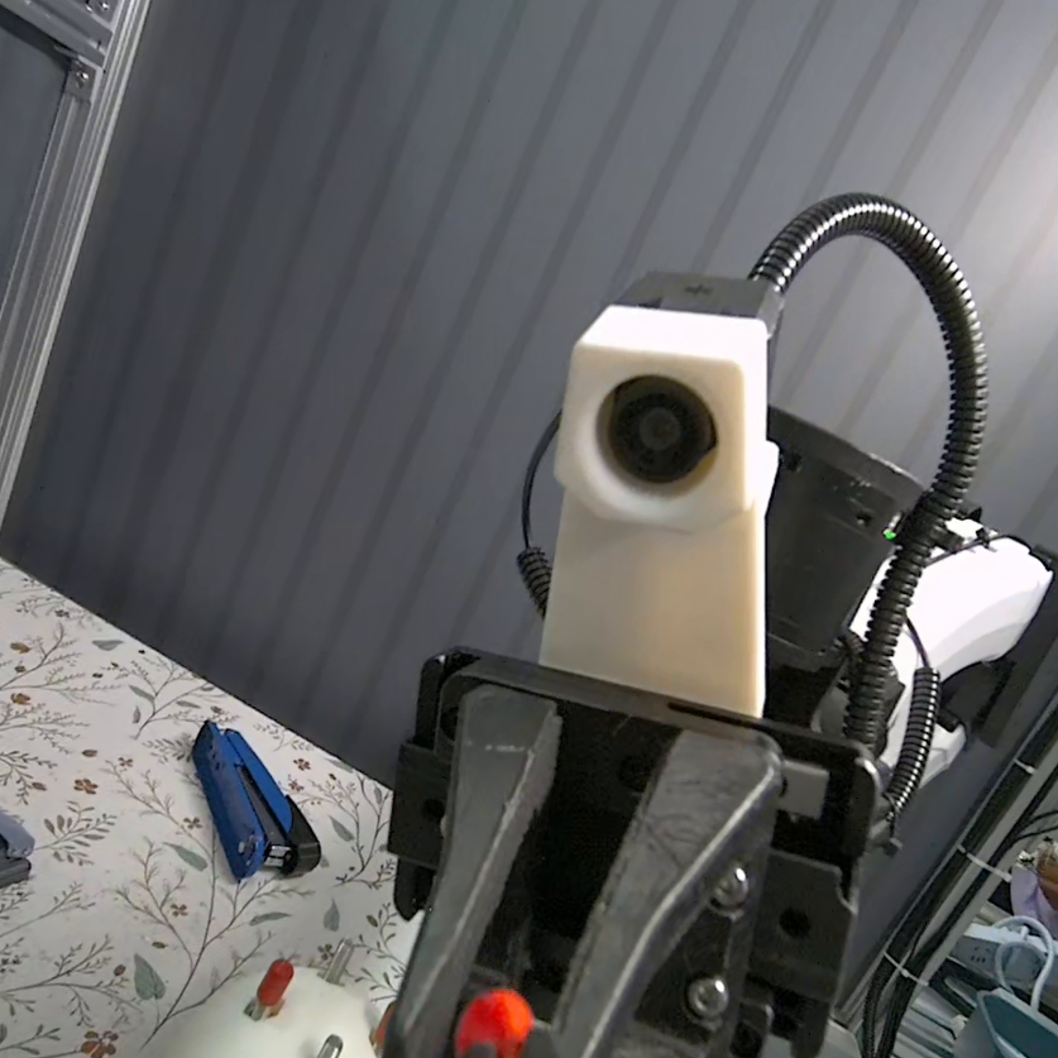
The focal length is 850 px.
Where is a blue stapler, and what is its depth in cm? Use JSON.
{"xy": [267, 837], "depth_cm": 63.4}
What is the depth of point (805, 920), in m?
0.165
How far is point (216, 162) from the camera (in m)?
0.794
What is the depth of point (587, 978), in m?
0.127
